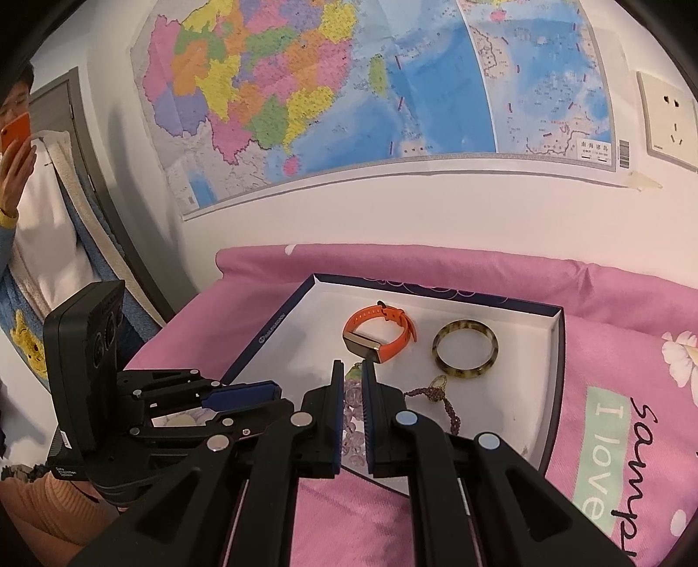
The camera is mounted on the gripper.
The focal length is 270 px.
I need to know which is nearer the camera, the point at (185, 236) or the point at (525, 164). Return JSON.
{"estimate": "point at (525, 164)"}
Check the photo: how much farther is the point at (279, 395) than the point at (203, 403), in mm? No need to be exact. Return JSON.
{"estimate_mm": 31}
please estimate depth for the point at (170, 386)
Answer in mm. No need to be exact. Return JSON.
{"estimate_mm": 165}
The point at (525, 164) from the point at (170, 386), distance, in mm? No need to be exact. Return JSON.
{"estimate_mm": 372}
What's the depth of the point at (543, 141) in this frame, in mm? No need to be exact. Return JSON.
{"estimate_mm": 170}
